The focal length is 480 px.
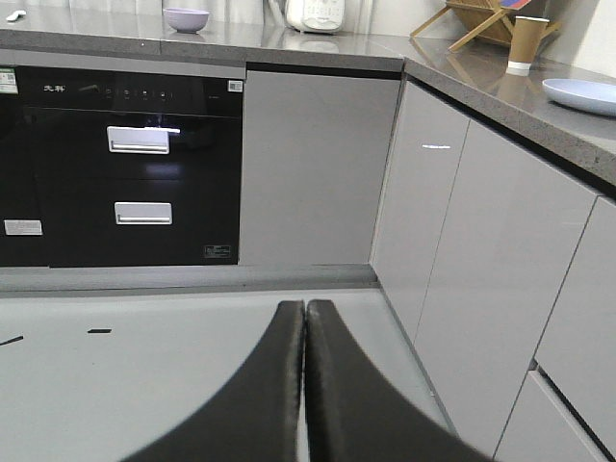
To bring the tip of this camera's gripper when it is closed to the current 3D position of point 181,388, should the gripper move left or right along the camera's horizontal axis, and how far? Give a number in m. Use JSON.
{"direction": "left", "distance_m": 0.335}

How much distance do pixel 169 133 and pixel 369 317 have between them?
87.4 cm

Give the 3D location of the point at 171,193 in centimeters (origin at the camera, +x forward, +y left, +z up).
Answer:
(149.6, 42.4, 7.0)

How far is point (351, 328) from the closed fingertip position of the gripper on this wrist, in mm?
1499

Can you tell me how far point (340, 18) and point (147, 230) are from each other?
3.276 feet

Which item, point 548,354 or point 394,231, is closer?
point 548,354

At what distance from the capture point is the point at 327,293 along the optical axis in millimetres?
1740

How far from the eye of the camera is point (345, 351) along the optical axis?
0.092 m

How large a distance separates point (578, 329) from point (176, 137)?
112.3 centimetres

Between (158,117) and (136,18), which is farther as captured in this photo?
(136,18)

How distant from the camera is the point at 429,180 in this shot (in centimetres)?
124.9

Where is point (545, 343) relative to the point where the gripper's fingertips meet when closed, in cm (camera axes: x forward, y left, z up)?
(67.4, -38.7, -17.7)

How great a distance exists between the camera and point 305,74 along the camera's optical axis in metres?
1.384

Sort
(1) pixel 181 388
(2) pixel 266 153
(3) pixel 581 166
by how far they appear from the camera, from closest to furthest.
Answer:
(3) pixel 581 166
(1) pixel 181 388
(2) pixel 266 153

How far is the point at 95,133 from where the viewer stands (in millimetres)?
1373

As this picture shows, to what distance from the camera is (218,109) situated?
139.5cm

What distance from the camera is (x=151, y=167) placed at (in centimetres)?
144.8

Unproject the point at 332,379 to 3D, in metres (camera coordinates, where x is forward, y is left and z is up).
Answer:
(0.082, -0.004, -0.028)

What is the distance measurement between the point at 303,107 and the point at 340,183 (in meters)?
0.282

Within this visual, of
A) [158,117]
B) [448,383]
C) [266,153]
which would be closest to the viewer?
[448,383]

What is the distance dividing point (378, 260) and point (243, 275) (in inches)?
18.58

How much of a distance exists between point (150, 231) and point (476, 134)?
1.032m

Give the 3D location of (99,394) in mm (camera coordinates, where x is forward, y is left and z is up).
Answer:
(1246, 535, -456)

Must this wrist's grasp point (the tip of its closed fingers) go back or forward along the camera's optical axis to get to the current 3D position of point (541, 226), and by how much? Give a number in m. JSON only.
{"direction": "forward", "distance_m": 0.687}

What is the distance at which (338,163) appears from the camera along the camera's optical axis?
1530mm

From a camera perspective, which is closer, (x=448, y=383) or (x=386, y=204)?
(x=448, y=383)

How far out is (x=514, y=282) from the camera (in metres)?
0.879
